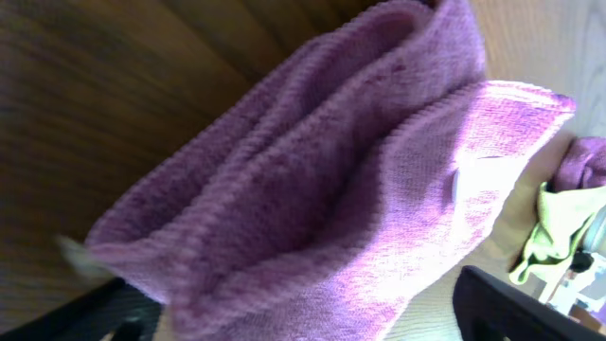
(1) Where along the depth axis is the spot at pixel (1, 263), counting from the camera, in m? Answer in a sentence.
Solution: The camera sees the spot at pixel (1, 263) at a depth of 0.071 m.
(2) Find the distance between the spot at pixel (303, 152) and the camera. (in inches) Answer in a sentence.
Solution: The spot at pixel (303, 152) appears at a camera distance of 3.0 in.
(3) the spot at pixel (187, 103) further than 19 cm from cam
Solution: no
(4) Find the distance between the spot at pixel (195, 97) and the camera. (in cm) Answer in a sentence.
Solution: The estimated depth of the spot at pixel (195, 97) from the camera is 8.5 cm.
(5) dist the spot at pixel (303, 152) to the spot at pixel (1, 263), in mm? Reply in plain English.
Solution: Straight-line distance, the spot at pixel (303, 152) to the spot at pixel (1, 263): 75 mm.
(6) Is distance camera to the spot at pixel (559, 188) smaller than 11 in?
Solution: no
